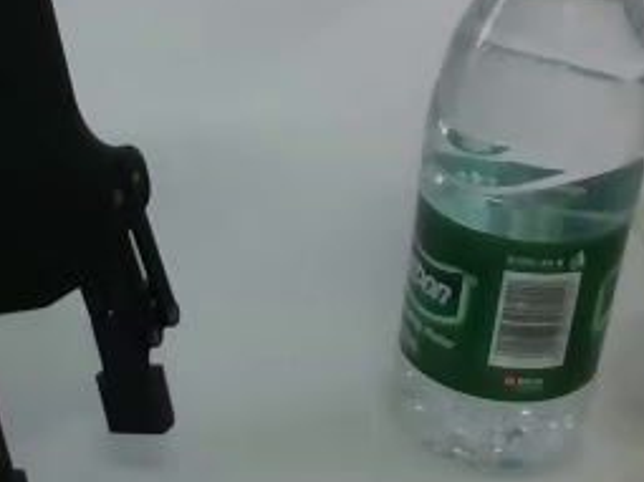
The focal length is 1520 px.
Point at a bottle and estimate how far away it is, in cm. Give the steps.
Position in the image: (541, 114)
Edges: (426, 126), (642, 171)
Apparent size = √((642 - 426)² + (171 - 126)²) = 221 px
Physical size ≈ 5.7 cm
Depth = focal length × physical size / apparent size = 1520 × 5.7 / 221 = 39.2 cm
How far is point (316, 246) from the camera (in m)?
0.57
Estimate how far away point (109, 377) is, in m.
0.43
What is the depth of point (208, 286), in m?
0.54
